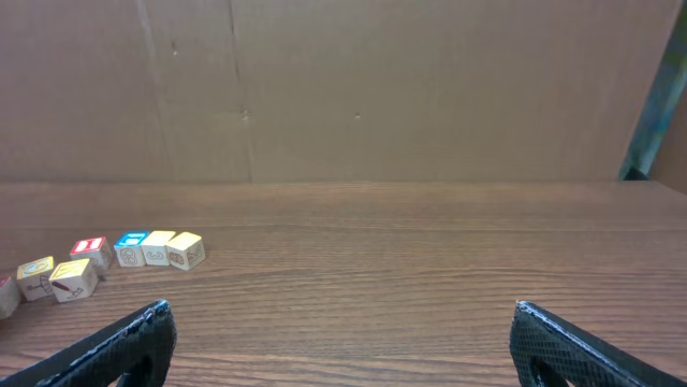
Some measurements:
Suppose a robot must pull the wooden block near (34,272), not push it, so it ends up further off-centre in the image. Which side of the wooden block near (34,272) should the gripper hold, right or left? left
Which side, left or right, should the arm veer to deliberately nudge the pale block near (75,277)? left
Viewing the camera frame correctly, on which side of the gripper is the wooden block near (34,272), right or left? left
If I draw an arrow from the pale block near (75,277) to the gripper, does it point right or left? right
